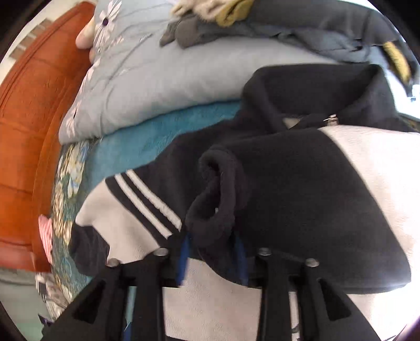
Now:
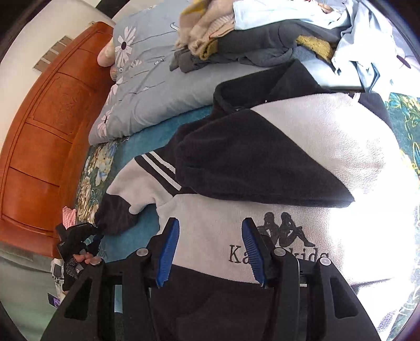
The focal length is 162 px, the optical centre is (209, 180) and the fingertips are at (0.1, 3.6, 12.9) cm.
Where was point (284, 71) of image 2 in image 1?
[367, 79]
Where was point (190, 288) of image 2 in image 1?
out of view
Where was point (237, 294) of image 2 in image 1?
out of view
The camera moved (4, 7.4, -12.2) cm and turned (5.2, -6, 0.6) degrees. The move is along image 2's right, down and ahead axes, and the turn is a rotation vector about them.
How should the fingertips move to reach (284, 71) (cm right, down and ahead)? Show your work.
In image 1: (367, 79)
Lens distortion: too large to triangulate
Depth by eye ≈ 18.5 cm
Right of the camera ≈ 11.5 cm
Down from the camera ≈ -16.6 cm
From the fingertips = (right, down, depth) - fingertips = (11.5, -16.6, 18.5) - (0.1, 3.6, 12.9) = (11.4, -20.2, 5.6) cm
Between the fingers? no
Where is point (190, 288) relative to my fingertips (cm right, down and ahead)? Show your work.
In image 1: out of view, so can't triangulate
Depth by eye ≈ 20.5 cm
Right of the camera ≈ -2.9 cm
Down from the camera ≈ 16.5 cm
From the fingertips = (right, down, depth) - fingertips = (-2.9, 16.5, 20.5) - (0.1, 3.6, 12.9) = (-3.0, 12.9, 7.6) cm
Between the fingers? no
